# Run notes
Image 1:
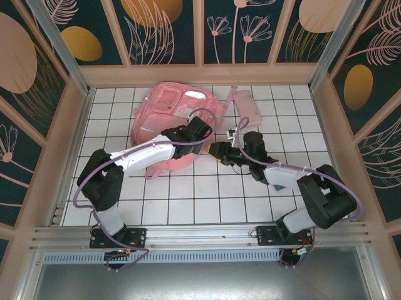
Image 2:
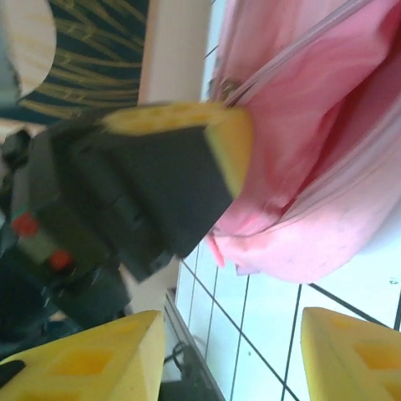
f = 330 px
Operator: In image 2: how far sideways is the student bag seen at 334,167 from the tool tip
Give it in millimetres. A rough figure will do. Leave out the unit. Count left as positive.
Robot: -50
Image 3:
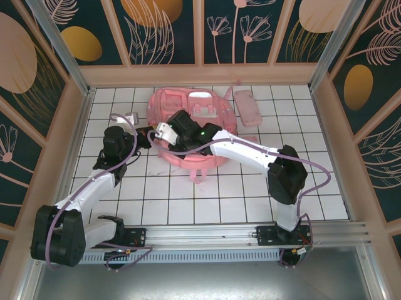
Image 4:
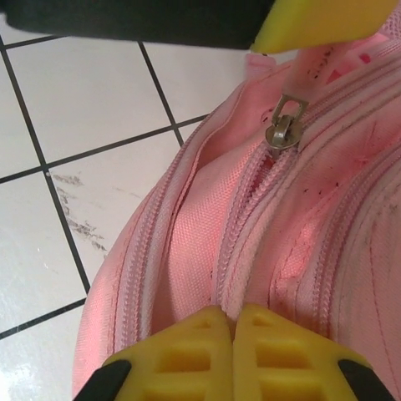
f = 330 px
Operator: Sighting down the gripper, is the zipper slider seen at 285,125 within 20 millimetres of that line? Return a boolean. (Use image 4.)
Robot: false
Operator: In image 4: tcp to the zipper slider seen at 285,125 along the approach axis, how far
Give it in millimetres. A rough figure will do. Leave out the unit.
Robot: 34
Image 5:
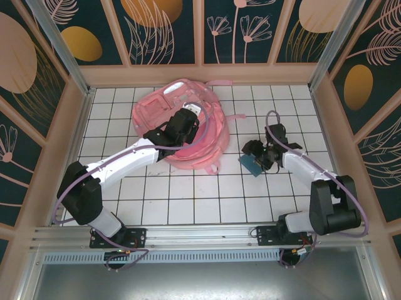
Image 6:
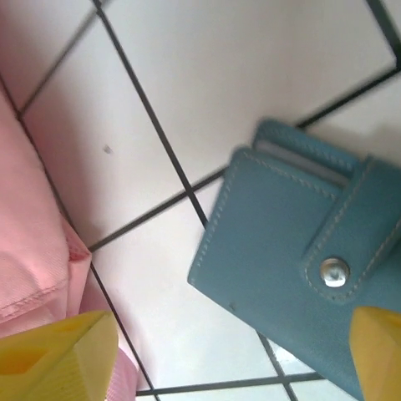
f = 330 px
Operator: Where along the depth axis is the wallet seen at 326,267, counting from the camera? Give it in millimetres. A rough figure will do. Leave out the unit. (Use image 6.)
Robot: 112
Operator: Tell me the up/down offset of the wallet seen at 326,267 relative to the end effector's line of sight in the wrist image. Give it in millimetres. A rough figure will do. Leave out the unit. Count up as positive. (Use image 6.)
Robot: 3
